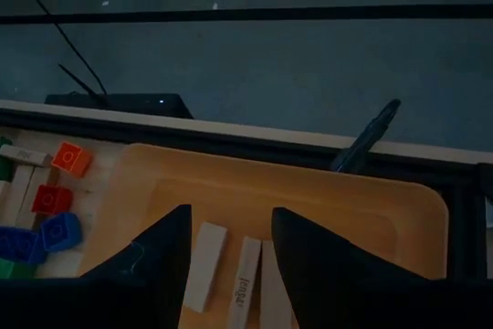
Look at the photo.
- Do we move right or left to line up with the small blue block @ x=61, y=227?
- For the small blue block @ x=61, y=227, it's left.
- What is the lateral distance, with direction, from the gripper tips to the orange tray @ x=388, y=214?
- Estimate: 14.5 centimetres right.
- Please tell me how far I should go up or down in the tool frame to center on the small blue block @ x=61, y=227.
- Jog 11.4 centimetres down.
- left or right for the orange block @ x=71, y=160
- Left, no doubt.
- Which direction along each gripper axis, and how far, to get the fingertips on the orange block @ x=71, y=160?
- Go 16.8 centimetres left, 5.8 centimetres down and 22.7 centimetres forward.
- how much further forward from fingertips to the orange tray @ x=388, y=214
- 12.9 centimetres.
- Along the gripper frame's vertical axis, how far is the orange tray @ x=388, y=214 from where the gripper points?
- In the gripper's own frame, the vertical correction needed to align with the orange tray @ x=388, y=214 is 7.2 centimetres down.
